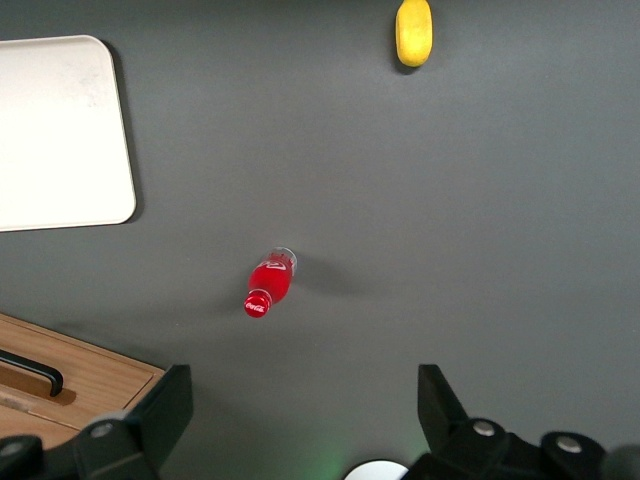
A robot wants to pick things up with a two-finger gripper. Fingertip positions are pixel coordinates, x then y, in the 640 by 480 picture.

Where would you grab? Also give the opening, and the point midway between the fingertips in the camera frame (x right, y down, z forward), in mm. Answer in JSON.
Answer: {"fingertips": [[232, 308], [292, 298]], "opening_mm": 73, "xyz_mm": [-74, 75, 459]}

